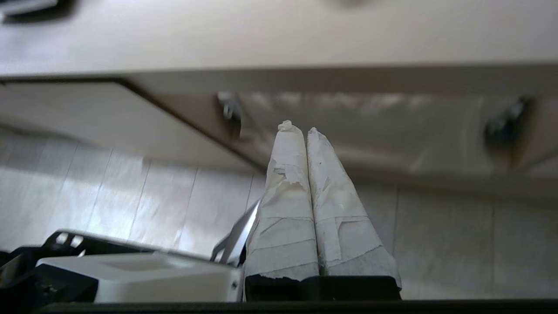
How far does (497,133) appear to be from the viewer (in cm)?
66.6

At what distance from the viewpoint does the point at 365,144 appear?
0.789 meters

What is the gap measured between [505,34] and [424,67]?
92 mm

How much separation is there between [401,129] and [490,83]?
367mm

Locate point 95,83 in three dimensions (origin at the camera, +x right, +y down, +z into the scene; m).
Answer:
(-0.386, -0.155, 0.589)

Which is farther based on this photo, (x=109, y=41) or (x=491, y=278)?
(x=491, y=278)

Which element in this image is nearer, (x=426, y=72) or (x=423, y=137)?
(x=426, y=72)

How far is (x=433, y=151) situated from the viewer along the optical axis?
0.713 metres

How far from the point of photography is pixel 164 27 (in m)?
0.549

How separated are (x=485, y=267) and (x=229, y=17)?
1.169 metres

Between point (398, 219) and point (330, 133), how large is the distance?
575 millimetres

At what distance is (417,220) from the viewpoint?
1.118 metres

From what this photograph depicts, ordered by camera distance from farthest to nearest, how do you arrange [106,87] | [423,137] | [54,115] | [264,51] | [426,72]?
[54,115]
[423,137]
[106,87]
[264,51]
[426,72]

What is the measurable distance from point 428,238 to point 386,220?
163mm

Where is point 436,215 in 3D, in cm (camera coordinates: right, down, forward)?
(60.9, 22.5, 109.8)

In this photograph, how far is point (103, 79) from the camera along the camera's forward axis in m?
0.588

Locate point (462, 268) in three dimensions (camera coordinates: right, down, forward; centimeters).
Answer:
(67.4, 40.9, 103.6)

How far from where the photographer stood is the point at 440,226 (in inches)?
42.75

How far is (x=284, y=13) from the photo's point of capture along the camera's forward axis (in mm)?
454

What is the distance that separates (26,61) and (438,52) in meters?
0.894

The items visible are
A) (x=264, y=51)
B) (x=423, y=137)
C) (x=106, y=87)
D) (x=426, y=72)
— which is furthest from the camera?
(x=423, y=137)

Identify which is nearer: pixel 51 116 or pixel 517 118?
pixel 517 118

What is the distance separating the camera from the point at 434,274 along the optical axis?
3.487ft
